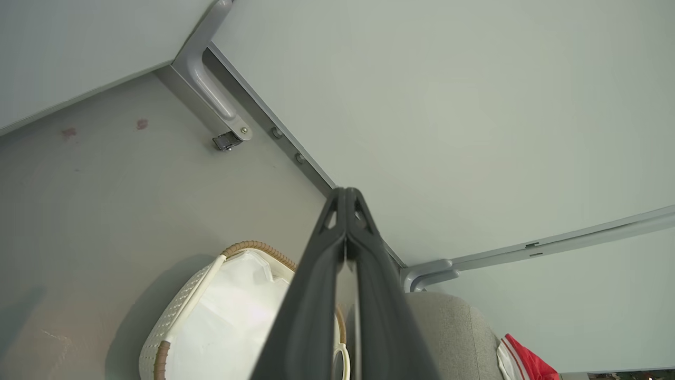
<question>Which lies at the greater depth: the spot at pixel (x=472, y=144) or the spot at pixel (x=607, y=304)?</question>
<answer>the spot at pixel (x=607, y=304)</answer>
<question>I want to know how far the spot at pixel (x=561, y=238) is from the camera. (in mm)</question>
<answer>718 millimetres</answer>
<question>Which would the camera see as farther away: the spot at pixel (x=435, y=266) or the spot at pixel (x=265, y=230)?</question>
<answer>the spot at pixel (x=435, y=266)</answer>
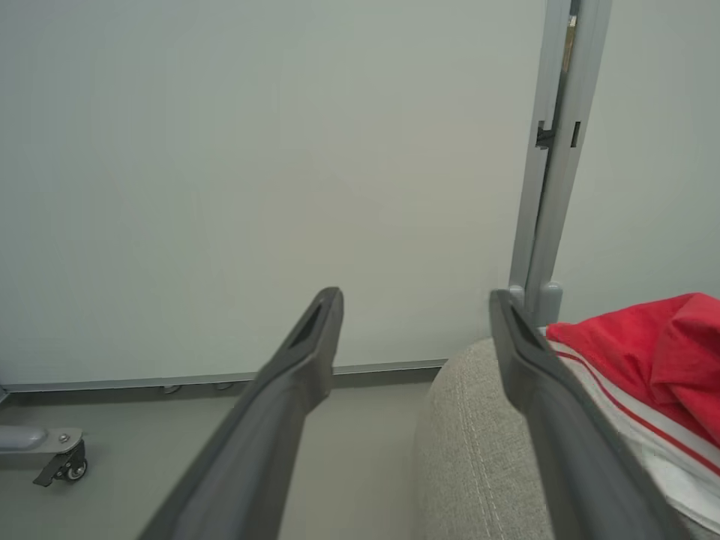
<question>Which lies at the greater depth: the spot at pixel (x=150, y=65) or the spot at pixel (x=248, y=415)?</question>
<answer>the spot at pixel (x=150, y=65)</answer>
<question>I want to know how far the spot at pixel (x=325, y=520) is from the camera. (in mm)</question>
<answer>531 millimetres</answer>
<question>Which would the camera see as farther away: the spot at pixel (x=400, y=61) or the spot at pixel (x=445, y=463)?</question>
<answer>the spot at pixel (x=400, y=61)</answer>
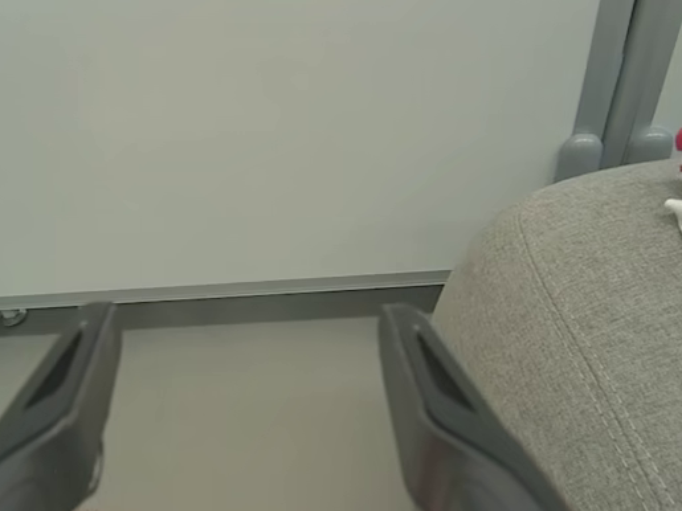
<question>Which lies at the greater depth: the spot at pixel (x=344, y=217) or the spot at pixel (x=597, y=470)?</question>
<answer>the spot at pixel (x=344, y=217)</answer>
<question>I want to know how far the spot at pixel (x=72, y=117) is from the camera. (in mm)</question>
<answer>607 millimetres</answer>
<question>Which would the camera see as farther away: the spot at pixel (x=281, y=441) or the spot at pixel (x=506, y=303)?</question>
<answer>the spot at pixel (x=281, y=441)</answer>
